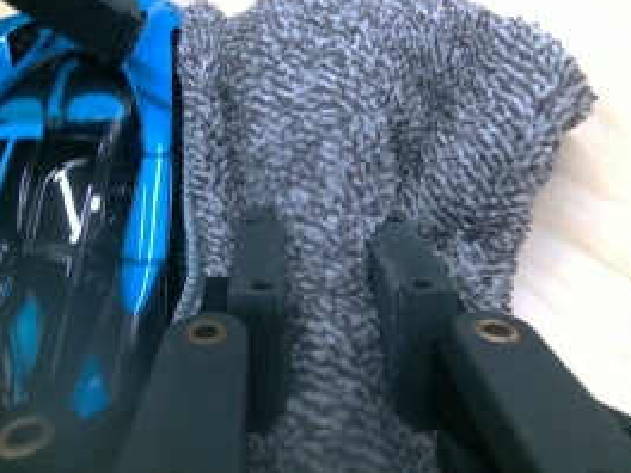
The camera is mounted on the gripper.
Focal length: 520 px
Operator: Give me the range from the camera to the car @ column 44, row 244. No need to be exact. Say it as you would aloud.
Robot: four inches
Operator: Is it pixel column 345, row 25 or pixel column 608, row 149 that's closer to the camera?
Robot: pixel column 345, row 25
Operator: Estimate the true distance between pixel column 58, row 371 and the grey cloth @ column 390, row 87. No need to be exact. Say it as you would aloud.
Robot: three inches
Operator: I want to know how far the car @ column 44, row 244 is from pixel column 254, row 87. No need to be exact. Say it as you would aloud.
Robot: two inches
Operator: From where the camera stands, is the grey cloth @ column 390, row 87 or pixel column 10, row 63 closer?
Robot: the grey cloth @ column 390, row 87
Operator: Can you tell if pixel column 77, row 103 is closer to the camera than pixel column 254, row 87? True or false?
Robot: false
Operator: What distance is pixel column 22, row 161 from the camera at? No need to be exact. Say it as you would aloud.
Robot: four inches
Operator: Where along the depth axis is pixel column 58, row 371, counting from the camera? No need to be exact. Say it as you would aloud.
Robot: four inches
